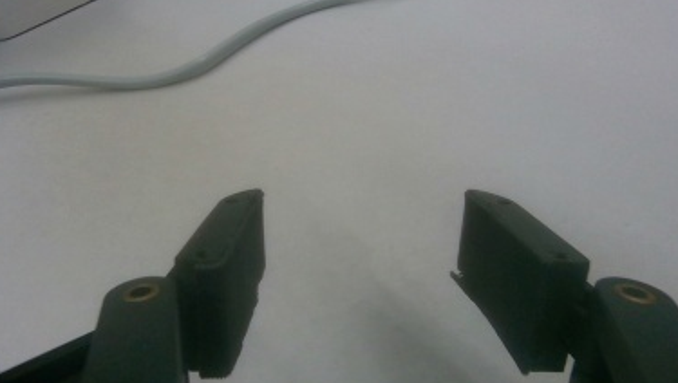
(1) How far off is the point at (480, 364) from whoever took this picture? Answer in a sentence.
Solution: The range from the camera to the point at (480, 364) is 127 mm.
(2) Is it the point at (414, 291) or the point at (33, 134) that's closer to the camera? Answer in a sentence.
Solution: Between the point at (414, 291) and the point at (33, 134), the one more in the foreground is the point at (414, 291).
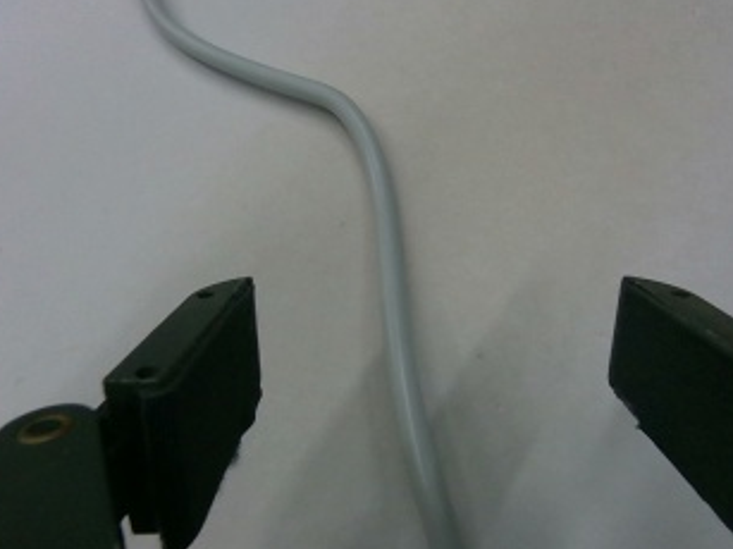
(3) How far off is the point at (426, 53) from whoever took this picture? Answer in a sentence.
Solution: The range from the camera to the point at (426, 53) is 189 mm.
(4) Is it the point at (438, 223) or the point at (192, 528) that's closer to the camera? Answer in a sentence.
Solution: Between the point at (438, 223) and the point at (192, 528), the one more in the foreground is the point at (192, 528).
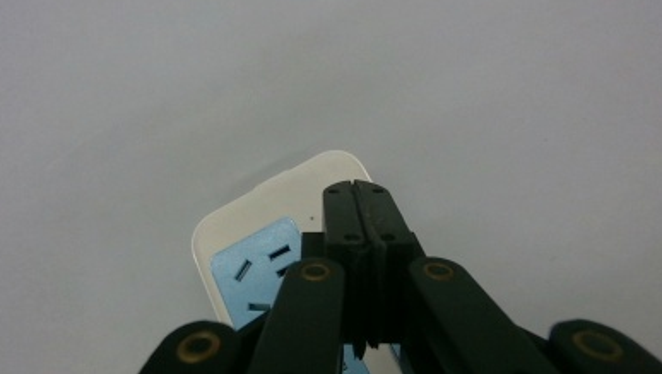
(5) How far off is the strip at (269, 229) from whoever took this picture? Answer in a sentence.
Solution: The range from the camera to the strip at (269, 229) is 132 mm.
